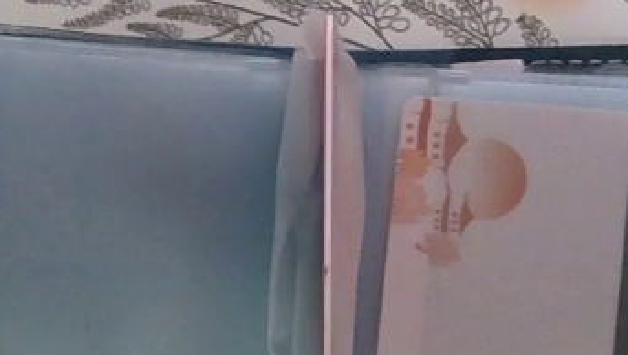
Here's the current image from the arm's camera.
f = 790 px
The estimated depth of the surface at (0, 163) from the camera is 0.11 meters.
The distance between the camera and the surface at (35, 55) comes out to 0.11 meters.
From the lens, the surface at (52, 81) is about 0.11 meters away.
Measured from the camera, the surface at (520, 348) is 0.12 meters away.
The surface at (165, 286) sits 0.12 meters from the camera.
